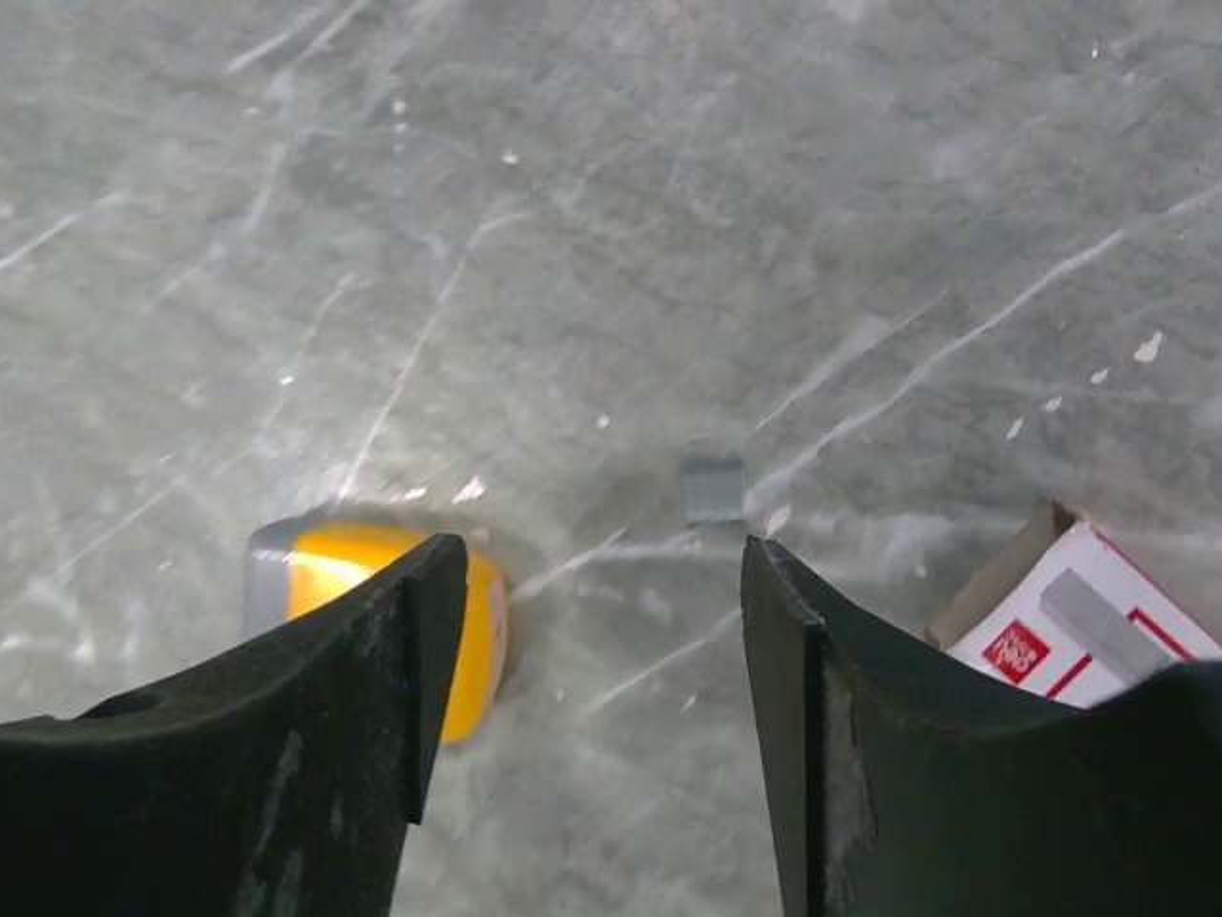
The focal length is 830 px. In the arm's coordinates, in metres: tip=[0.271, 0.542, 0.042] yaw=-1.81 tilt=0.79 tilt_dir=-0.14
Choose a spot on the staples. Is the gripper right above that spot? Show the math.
Staples: at (711, 488)
Going straight down, the gripper lands at: (623, 526)
Gap right in the picture ≈ 0.018 m
Gap up in the picture ≈ 0.009 m
Picture right, in the arm's axes = (cos(yaw), sin(yaw)) = (cos(-1.81), sin(-1.81)) = (-0.237, -0.972)
Picture up, in the arm's axes = (-sin(yaw), cos(yaw)) = (0.972, -0.237)
Move = gap right × picture right + gap up × picture up = 0.018 × (-0.237, -0.972) + 0.009 × (0.972, -0.237) = (0.004, -0.020) m
Target = tip + move = (0.271, 0.542) + (0.004, -0.020) = (0.275, 0.522) m
Length of the move = √(0.004² + (-0.020)²) = 0.02040 m
Lined up (within 0.02 m)? 0.02040 ≥ 0.02, so no
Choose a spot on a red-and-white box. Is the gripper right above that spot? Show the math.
Red-and-white box: at (1077, 619)
Going straight down, the gripper lands at: (623, 526)
Gap right in the picture ≈ 0.090 m
Gap up in the picture ≈ -0.014 m
Picture right, in the arm's axes = (cos(yaw), sin(yaw)) = (cos(-1.81), sin(-1.81)) = (-0.237, -0.972)
Picture up, in the arm's axes = (-sin(yaw), cos(yaw)) = (0.972, -0.237)
Move = gap right × picture right + gap up × picture up = 0.090 × (-0.237, -0.972) + (-0.014) × (0.972, -0.237) = (-0.035, -0.084) m
Target = tip + move = (0.271, 0.542) + (-0.035, -0.084) = (0.236, 0.458) m
Length of the move = √((-0.035)² + (-0.084)²) = 0.091 m
Lined up (within 0.02 m)? 0.091 ≥ 0.02, so no
